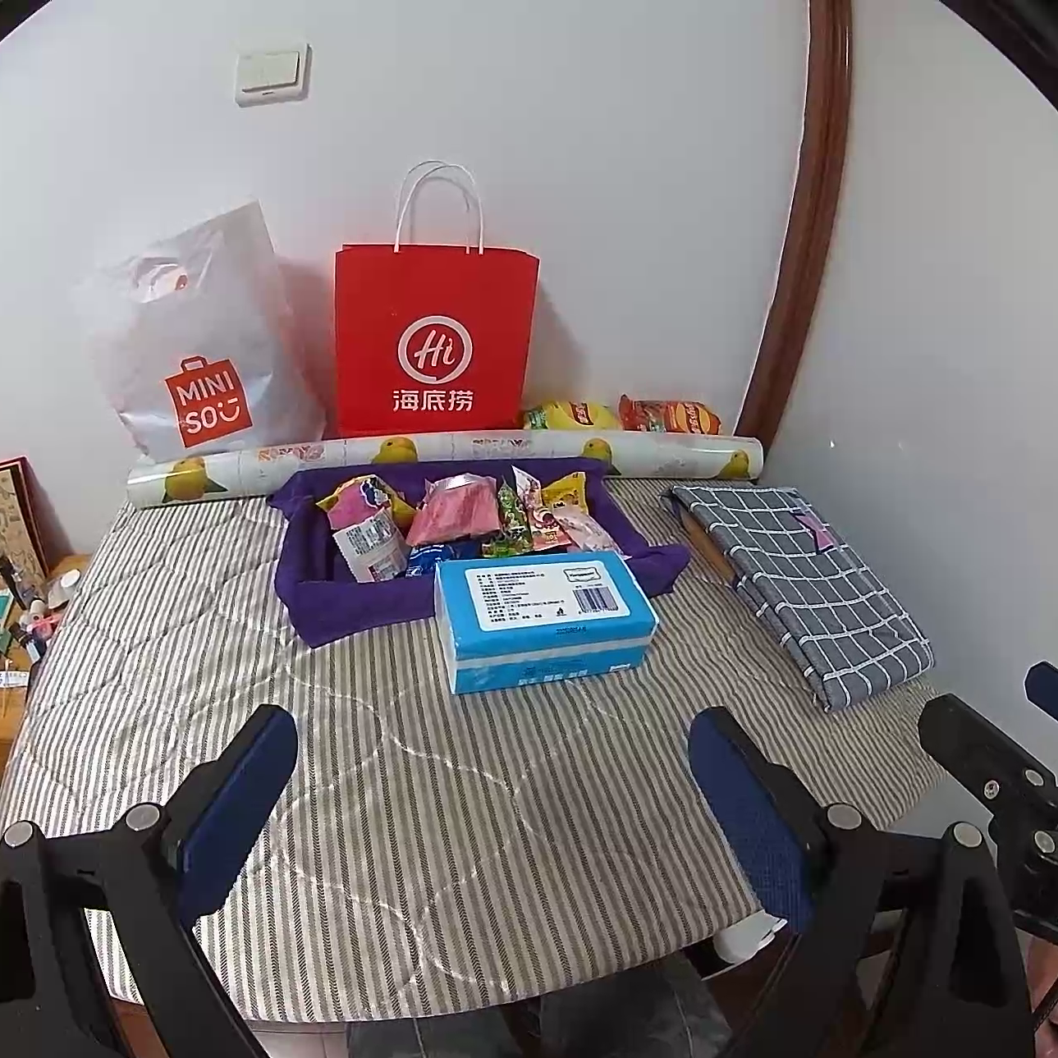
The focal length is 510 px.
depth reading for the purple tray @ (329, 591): 38cm
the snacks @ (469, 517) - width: 8cm
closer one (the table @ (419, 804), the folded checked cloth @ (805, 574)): the table
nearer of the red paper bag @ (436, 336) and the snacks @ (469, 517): the snacks
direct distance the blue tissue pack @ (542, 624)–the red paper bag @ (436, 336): 36cm
